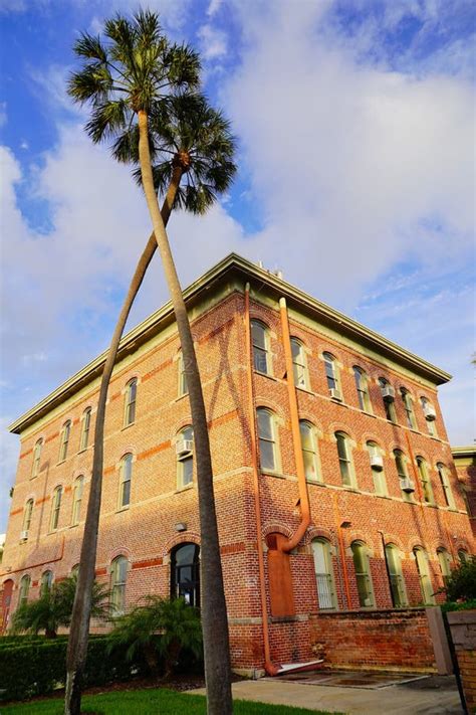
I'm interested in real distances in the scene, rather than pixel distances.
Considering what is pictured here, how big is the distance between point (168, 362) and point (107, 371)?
23.2 ft

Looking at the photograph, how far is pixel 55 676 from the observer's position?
11.4 m

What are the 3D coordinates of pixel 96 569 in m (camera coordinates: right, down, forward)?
(-5.29, 7.95, 18.59)

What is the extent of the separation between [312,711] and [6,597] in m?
22.4

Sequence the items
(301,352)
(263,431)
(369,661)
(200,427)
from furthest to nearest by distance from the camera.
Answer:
(301,352)
(263,431)
(369,661)
(200,427)

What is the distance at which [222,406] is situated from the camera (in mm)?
15531

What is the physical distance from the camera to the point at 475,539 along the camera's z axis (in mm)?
23547

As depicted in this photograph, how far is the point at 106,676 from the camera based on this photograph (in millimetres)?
11914

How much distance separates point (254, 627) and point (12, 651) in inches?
218

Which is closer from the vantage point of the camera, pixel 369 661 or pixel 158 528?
pixel 369 661

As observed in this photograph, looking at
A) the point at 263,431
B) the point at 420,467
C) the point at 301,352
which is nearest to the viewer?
the point at 263,431

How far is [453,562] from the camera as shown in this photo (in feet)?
67.1

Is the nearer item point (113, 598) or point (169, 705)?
point (169, 705)

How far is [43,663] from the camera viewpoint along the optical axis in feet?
37.0

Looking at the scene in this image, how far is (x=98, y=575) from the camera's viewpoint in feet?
60.9

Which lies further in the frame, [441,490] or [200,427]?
[441,490]

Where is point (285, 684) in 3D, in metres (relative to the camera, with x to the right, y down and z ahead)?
(1.03, 7.02, 10.66)

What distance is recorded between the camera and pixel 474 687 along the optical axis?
575 cm

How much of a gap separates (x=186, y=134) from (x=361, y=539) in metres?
13.6

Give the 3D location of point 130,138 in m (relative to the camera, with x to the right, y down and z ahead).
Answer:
(-2.99, -6.06, 13.72)

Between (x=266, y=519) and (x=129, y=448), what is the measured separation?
25.5 ft

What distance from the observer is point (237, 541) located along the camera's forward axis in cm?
1325

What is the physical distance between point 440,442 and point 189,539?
47.5 feet
